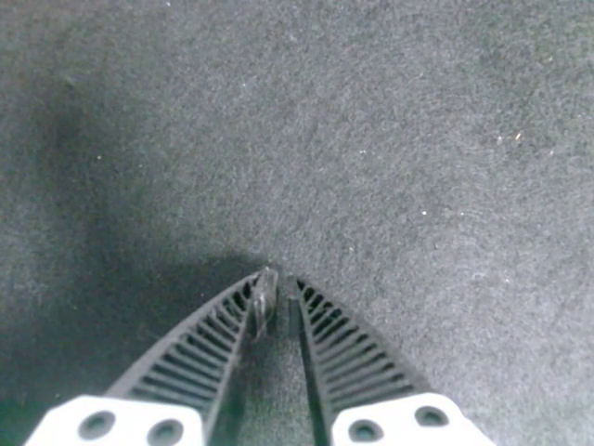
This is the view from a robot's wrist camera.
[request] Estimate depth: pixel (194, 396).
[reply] About 3.3 inches.
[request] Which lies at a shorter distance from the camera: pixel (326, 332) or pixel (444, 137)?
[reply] Pixel (326, 332).
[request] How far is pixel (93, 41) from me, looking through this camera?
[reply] About 6.3 inches.
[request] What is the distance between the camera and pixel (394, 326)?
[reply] About 5.5 inches.
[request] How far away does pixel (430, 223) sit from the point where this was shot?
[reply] About 5.6 inches.
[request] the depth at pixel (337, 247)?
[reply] About 5.6 inches.
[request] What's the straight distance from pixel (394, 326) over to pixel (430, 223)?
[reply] About 1.4 inches.
